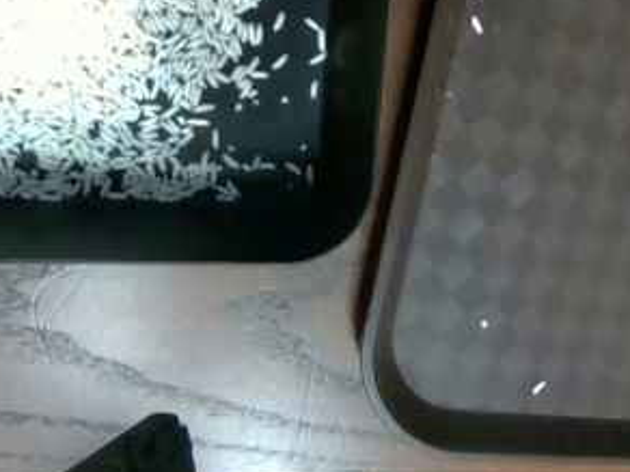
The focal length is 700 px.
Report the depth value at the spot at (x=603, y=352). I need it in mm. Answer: The spot at (x=603, y=352) sits about 279 millimeters away.
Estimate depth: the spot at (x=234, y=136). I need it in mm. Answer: Depth: 234 millimeters.
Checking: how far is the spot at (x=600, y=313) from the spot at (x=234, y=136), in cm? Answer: My estimate is 16.1 centimeters.
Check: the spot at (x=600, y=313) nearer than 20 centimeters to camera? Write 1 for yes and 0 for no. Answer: 0
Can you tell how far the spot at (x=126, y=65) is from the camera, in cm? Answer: Maybe 22.3 centimeters.
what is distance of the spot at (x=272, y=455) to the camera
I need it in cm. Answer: 27.1 centimeters, roughly.
